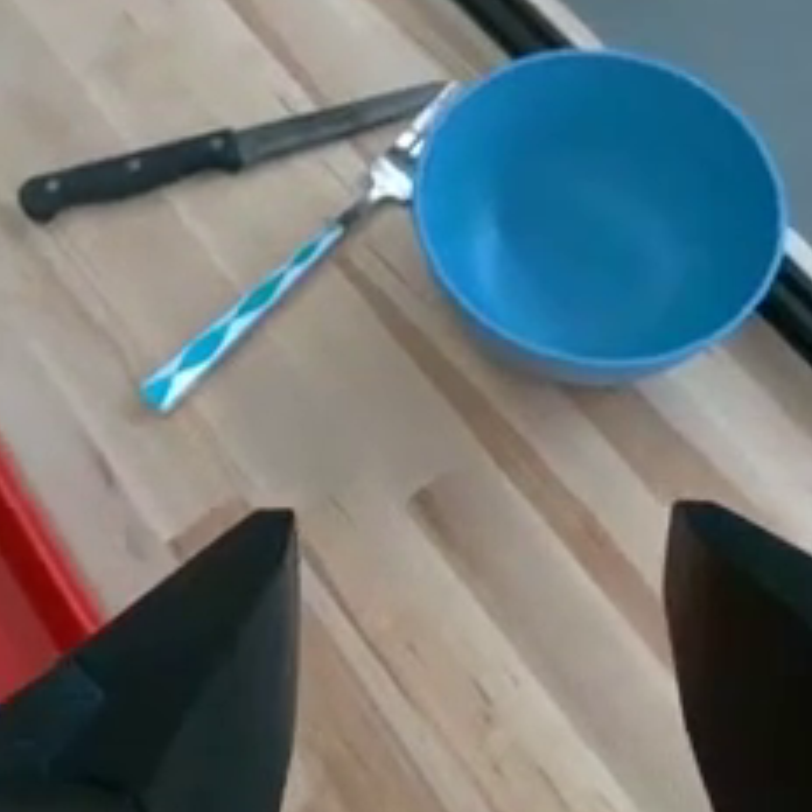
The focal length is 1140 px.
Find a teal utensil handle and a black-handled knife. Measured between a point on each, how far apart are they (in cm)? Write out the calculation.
Teal utensil handle: pixel (166, 386), depth: about 49.1 cm
Black-handled knife: pixel (127, 176), depth: about 53.6 cm
Offset across the image: about 10.2 cm
Depth offset = 53.6 - 49.1 = 4.5 cm
Distance = sqrt(offset across the image^2 + depth offset^2) = sqrt(10.2^2 + 4.5^2) = 11.1 cm
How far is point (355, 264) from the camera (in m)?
0.527
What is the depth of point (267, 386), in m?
0.502
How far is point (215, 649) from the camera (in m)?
0.073
